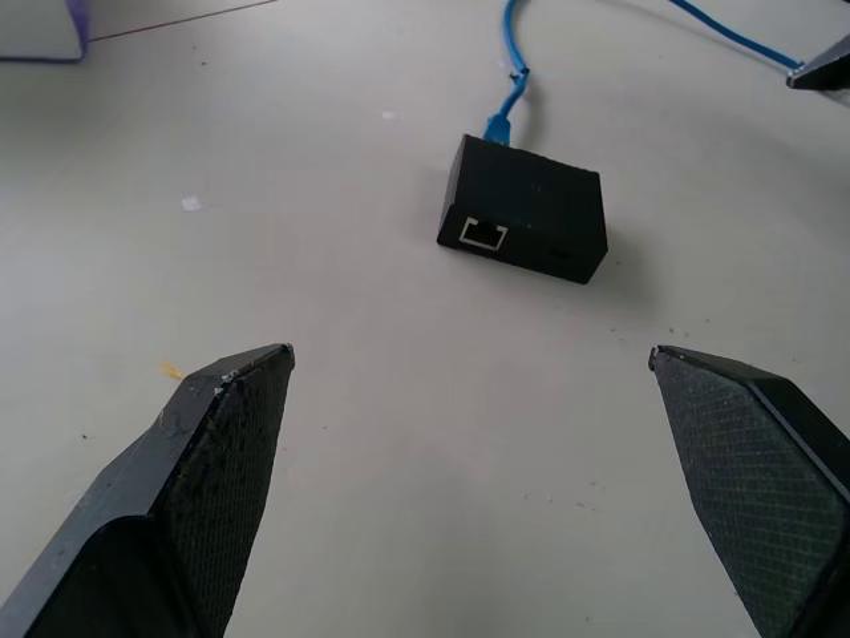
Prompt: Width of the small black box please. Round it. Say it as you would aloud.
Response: six centimetres

